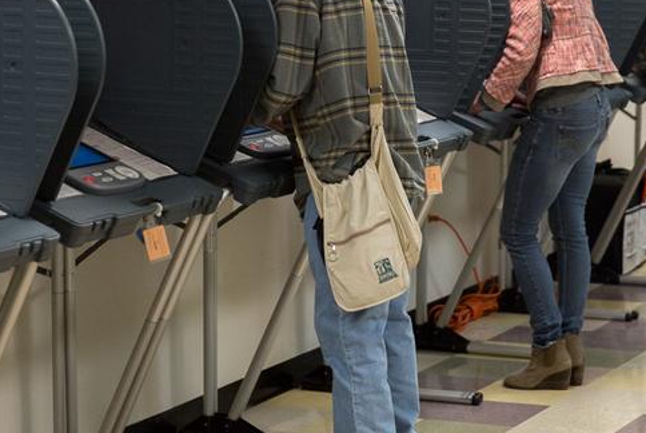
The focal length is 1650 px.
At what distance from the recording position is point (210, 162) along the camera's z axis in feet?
11.9

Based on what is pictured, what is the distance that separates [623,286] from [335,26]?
125 inches

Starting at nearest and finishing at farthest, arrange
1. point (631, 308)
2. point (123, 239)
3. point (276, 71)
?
point (276, 71), point (123, 239), point (631, 308)

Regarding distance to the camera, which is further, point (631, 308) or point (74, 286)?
point (631, 308)

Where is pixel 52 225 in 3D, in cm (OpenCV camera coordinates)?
(-51, 2, 314)

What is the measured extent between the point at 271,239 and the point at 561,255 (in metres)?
0.85

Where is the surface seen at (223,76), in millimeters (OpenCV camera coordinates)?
(-208, -291, 3440)

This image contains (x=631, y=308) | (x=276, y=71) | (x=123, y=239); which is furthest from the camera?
(x=631, y=308)

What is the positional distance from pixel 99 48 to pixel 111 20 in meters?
0.51

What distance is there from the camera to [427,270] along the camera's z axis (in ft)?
18.5

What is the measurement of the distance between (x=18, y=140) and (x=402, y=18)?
101cm

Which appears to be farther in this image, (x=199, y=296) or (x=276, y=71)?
(x=199, y=296)

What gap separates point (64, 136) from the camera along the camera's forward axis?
3.13 meters

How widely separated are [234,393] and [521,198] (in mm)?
981

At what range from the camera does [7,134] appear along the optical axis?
9.88ft

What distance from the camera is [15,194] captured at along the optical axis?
3.03 meters

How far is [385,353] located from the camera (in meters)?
3.66

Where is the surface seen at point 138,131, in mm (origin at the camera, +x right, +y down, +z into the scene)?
(-402, -184, 3587)

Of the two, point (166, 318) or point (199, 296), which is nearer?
point (166, 318)

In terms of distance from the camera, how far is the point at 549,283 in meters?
4.69

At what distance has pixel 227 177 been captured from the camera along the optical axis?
3.60 m

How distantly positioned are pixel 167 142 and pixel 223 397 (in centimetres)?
130

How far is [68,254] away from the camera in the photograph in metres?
3.76
